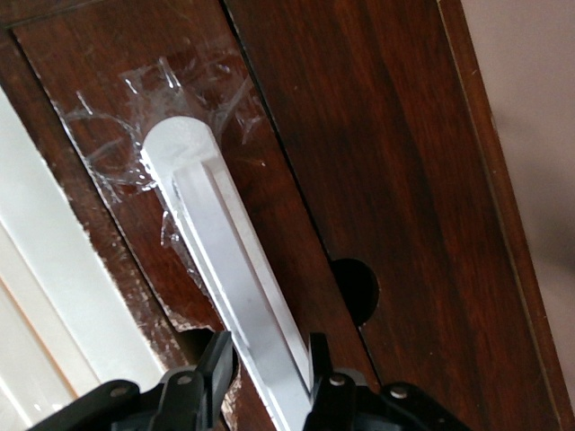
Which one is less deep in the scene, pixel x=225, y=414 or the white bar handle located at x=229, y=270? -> the white bar handle located at x=229, y=270
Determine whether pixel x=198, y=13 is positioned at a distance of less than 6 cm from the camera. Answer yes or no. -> no
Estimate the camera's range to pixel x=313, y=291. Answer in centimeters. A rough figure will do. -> approximately 18 cm
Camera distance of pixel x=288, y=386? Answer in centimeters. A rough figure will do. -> approximately 15 cm
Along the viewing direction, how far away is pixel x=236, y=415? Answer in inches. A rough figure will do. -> approximately 7 in
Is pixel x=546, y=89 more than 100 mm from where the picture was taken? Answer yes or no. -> yes
